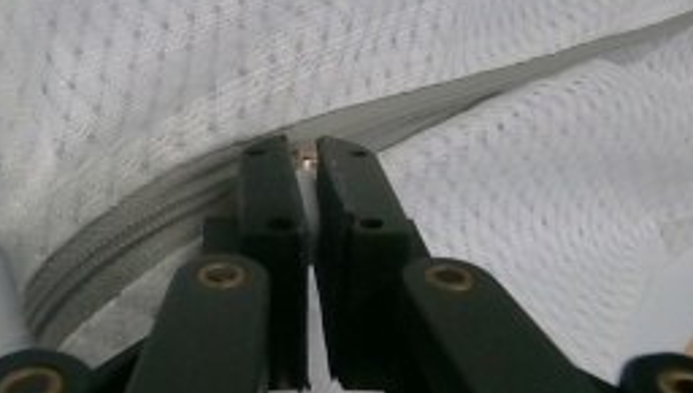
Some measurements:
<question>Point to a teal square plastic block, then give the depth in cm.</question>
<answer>The camera can't see the teal square plastic block from here.</answer>
